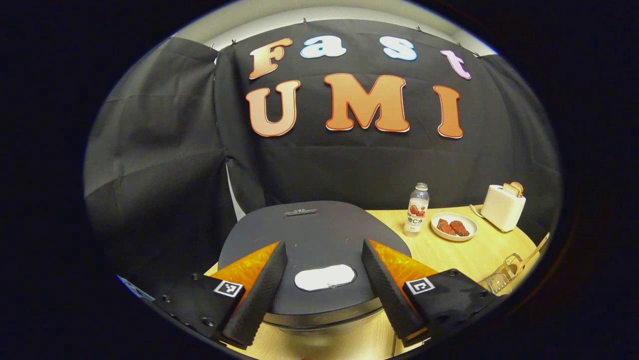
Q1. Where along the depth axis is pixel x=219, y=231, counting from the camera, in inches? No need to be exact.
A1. roughly 30 in

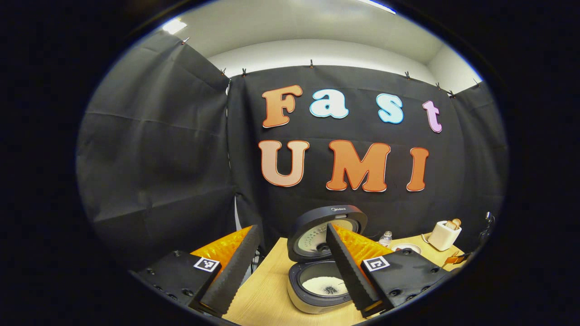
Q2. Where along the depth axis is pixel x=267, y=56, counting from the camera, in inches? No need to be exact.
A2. roughly 34 in

